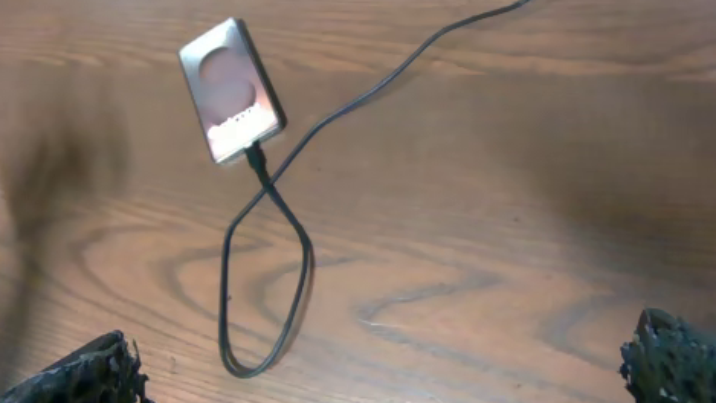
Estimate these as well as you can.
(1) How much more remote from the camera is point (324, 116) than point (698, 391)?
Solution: around 39.4 cm
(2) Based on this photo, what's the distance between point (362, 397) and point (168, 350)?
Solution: around 17.6 cm
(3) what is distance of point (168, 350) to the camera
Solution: around 42.9 cm
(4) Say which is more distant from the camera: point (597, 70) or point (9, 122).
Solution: point (9, 122)
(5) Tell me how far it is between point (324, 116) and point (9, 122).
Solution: around 40.9 cm
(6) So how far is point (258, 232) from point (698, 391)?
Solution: around 39.6 cm
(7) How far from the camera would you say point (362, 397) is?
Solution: around 37.0 cm
